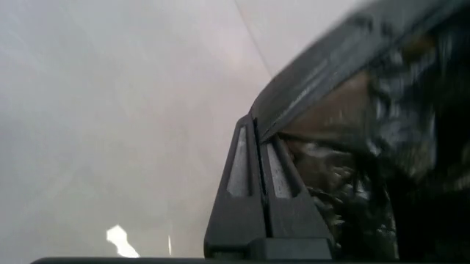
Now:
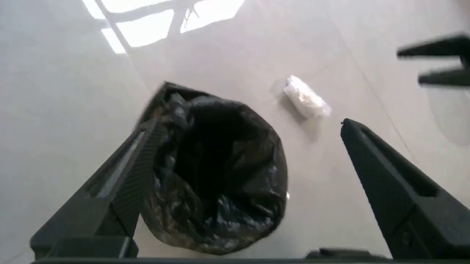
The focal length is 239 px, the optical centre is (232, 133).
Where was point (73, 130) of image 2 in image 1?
[125, 87]
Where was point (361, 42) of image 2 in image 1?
out of view
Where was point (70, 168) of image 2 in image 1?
[128, 145]
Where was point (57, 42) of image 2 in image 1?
out of view
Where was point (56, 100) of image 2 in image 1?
[96, 34]
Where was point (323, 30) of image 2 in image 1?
out of view
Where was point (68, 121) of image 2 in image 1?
[118, 71]
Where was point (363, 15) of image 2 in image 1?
out of view
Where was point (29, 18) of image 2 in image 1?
out of view
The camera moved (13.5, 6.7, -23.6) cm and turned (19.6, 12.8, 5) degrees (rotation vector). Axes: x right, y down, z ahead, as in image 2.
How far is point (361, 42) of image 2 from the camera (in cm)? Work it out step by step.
Same point in image 1: out of view, so can't triangulate
Depth ≈ 98.0 cm
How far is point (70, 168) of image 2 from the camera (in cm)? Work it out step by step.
Same point in image 1: (128, 145)
Lens distortion: small
With the camera's turn undone = (128, 145) rotated by (-19.6, -12.8, -5) degrees = (47, 255)
Shift in y = 255 - 168 = 87 px
Pixels from centre = 255 - 133 = 122 px
Depth = (focal length * move down - pixels from centre * move ahead) / shift = (239 * 6.7 - 122 * (-23.6)) / 87 = (1601.3 - (-2879.2)) / 87 = 4480.5 / 87 = 51.5 cm
